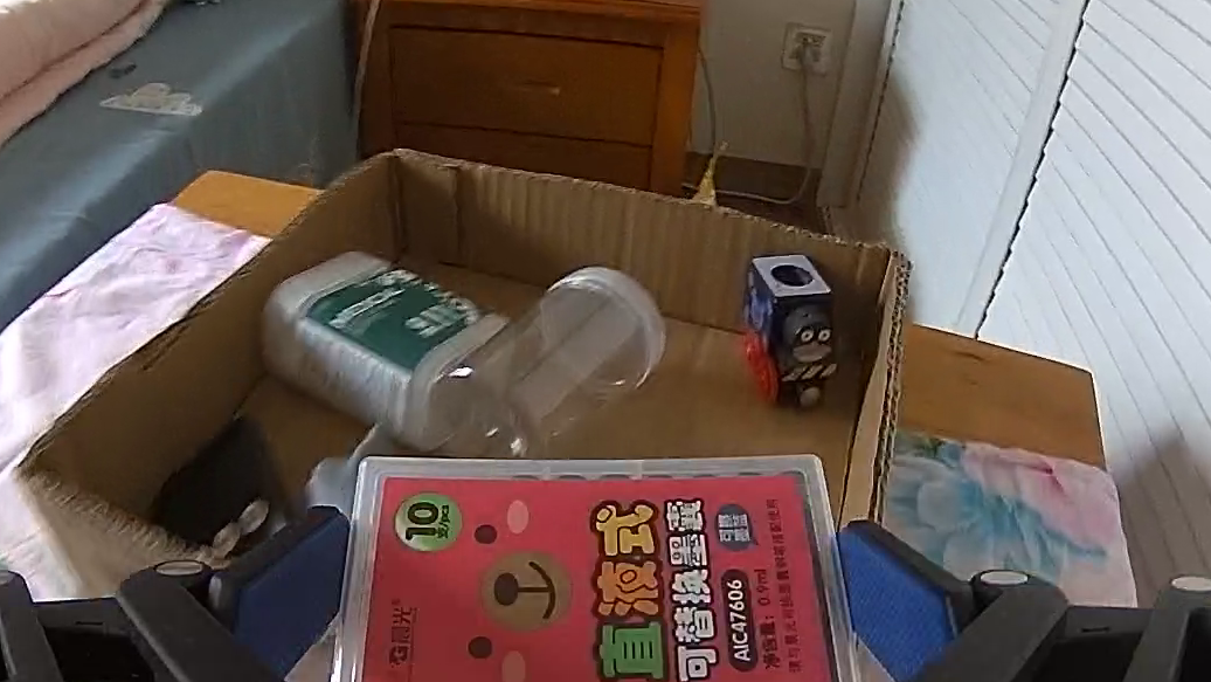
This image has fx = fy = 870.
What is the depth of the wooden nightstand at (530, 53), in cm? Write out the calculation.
Real size: about 44.4 cm
Edge pixels: (374, 33), (693, 75)
Size in the image = sqrt((693 - 374)^2 + (75 - 33)^2) = 322 px
Depth = focal length * real size / size in the image = 870 * 44.4 / 322 = 120.0 cm
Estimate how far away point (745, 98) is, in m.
1.562
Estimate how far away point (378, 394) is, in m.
0.313
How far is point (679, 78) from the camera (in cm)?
113.9
